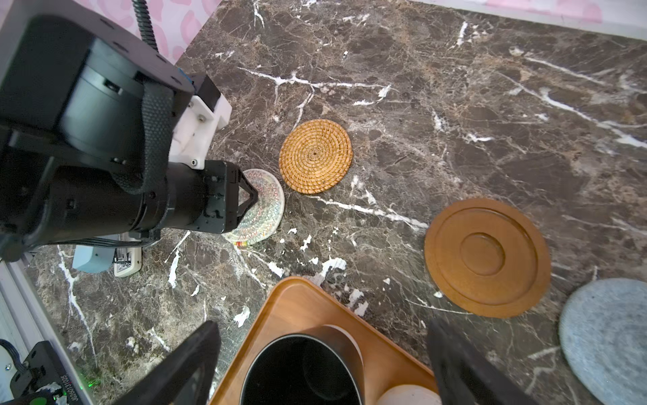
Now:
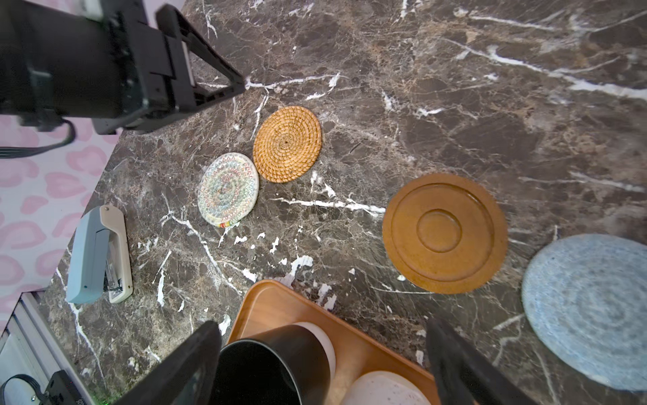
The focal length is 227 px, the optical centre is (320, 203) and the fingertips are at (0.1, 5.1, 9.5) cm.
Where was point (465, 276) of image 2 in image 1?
[505, 302]
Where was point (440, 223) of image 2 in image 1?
[483, 247]
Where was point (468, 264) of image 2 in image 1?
[509, 291]
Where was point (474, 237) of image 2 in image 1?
[516, 265]
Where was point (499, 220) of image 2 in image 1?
[544, 254]
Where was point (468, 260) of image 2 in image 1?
[509, 287]
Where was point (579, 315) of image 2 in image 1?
[615, 355]
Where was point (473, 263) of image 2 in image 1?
[514, 290]
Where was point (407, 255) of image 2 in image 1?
[448, 273]
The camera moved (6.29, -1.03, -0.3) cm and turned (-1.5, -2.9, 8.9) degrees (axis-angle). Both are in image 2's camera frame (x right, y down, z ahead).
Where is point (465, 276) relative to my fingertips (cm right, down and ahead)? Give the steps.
In image 1: (505, 302)
Lens distortion: small
With the camera's turn undone = (505, 302) rotated by (1.5, 2.9, -8.9) degrees = (536, 268)
Shift in x = 536 - 465 = 71 px
Pixels from centre = 536 - 320 = 216 px
Depth = (focal length * move right - pixels from centre * move ahead) / shift = (227 * 6.29 - 216 * (-0.3)) / 71 = (1427.83 - (-64.8)) / 71 = 1492.63 / 71 = 21.0 cm
Right of the camera ~ 13.4 cm
Down from the camera ~ 6.3 cm
From the fingertips = (right, down, depth) - fingertips = (13.4, 6.3, 21.0) - (0.1, 5.1, 9.5) = (13.3, 1.2, 11.5) cm
Between the fingers? no
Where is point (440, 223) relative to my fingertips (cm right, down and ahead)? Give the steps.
In image 1: (483, 247)
Lens distortion: small
With the camera's turn undone = (483, 247) rotated by (1.5, 2.9, -8.9) degrees = (505, 215)
Shift in x = 505 - 440 = 65 px
Pixels from centre = 505 - 320 = 185 px
Depth = (focal length * move right - pixels from centre * move ahead) / shift = (227 * 6.29 - 185 * (-0.3)) / 65 = (1427.83 - (-55.5)) / 65 = 1483.33 / 65 = 22.8 cm
Right of the camera = (x - centre x) * depth / focal length = (440 - 320) * 22.8 / 227 = 12.1 cm
Down from the camera = (y - centre y) * depth / focal length = (223 - 203) * 22.8 / 227 = 2.0 cm
From the fingertips = (right, down, depth) - fingertips = (12.1, 2.0, 22.8) - (0.1, 5.1, 9.5) = (12.0, -3.1, 13.3) cm
Between the fingers? no
